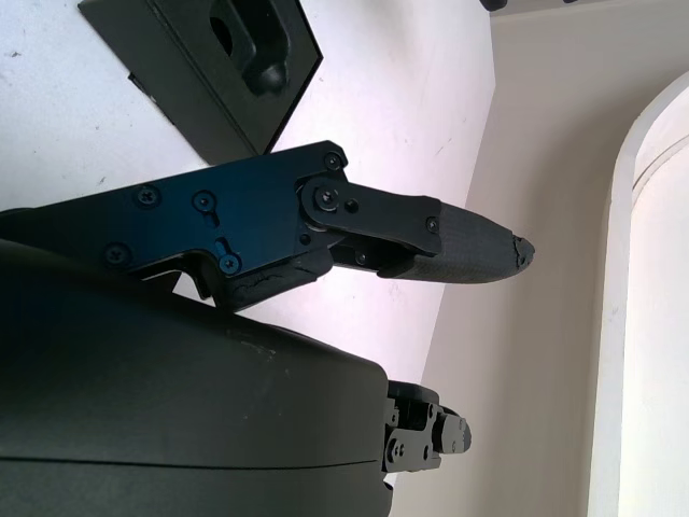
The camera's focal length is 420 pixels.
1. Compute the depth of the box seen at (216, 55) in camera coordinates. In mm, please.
179 millimeters
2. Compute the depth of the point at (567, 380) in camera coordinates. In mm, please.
664 millimeters
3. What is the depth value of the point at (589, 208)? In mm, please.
768 millimeters
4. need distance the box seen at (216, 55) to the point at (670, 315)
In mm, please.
795 millimeters
